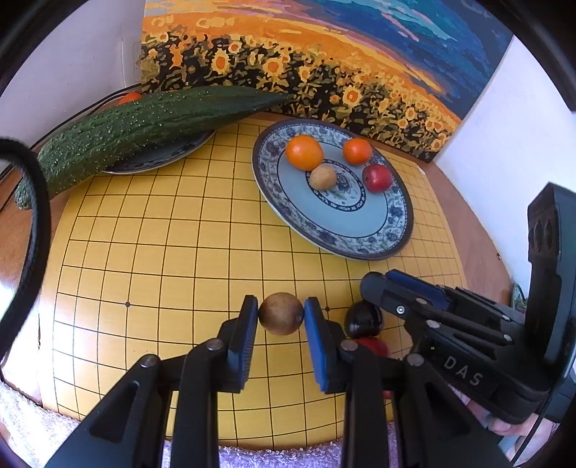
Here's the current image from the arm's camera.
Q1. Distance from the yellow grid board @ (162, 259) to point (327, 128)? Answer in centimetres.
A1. It comes to 22.7cm.

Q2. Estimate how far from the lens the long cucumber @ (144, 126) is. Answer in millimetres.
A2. It's 128mm away.

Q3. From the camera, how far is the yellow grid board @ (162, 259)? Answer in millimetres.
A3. Looks like 139mm.

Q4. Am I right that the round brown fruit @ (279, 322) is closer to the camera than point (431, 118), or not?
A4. yes

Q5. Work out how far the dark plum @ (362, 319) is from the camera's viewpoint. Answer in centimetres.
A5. It's about 13.4cm away.

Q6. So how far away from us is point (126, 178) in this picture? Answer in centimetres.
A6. Depth: 15.7cm.

